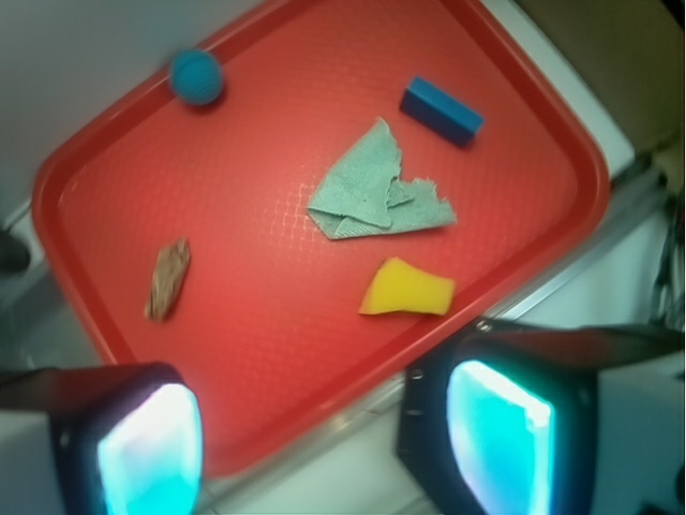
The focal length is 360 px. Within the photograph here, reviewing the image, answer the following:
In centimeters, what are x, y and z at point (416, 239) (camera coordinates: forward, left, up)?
(26.7, -6.8, 1.7)

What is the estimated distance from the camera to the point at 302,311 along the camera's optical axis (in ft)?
0.880

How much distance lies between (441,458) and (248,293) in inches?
7.26

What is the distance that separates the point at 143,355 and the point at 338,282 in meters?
0.164

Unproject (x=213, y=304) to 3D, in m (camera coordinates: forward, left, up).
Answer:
(0.272, 0.086, -0.032)

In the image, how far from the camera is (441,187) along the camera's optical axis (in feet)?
0.881

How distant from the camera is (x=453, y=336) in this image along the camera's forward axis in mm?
250

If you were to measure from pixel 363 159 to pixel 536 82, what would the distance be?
0.150 metres

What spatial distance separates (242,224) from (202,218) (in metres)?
0.033

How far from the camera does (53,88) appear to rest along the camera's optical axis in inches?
9.33

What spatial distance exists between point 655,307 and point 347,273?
244 mm

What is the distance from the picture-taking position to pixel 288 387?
26.6cm

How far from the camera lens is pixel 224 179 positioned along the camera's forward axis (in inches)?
10.89

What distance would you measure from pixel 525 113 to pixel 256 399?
30.6 centimetres

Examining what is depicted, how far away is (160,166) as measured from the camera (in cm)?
28.0

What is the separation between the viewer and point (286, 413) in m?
0.263

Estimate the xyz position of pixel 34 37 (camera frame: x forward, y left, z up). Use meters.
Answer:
(0.202, 0.188, 0.146)

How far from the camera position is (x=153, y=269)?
27.6 cm

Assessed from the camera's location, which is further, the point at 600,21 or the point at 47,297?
the point at 47,297
